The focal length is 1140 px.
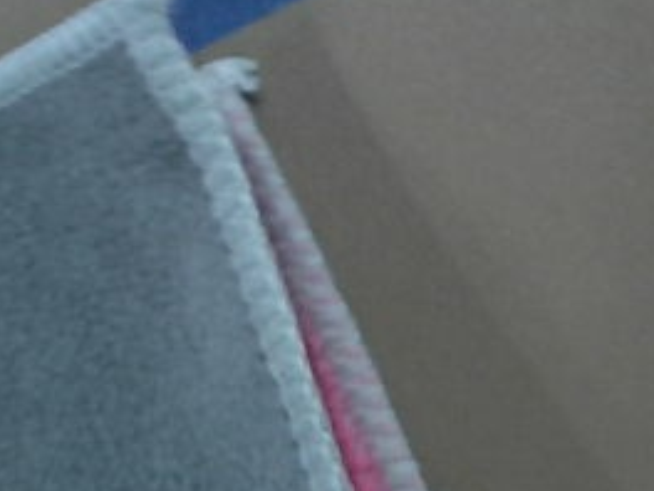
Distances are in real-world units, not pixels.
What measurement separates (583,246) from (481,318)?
0.018 meters

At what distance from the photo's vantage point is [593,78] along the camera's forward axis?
0.161 m

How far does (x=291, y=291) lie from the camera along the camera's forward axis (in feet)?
0.557

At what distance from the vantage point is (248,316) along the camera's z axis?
0.166m

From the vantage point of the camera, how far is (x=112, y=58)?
168 millimetres

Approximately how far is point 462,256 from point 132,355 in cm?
5.1

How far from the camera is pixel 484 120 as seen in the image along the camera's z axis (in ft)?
0.541

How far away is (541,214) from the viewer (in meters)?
0.165

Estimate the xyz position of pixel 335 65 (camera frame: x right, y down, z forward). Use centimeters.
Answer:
(0.1, -2.7, 16.8)

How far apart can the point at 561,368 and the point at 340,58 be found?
0.056 meters

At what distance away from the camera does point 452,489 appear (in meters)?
0.173

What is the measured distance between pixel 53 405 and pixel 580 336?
0.258 ft

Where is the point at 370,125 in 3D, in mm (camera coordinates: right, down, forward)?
(6, -18, 168)

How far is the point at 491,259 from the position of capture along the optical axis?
6.59 inches

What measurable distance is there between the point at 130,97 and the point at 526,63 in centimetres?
5.8

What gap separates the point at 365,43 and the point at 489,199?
0.096ft

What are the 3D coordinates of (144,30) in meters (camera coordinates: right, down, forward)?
(-0.027, -0.032, 0.167)

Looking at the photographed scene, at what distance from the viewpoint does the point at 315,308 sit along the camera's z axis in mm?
170
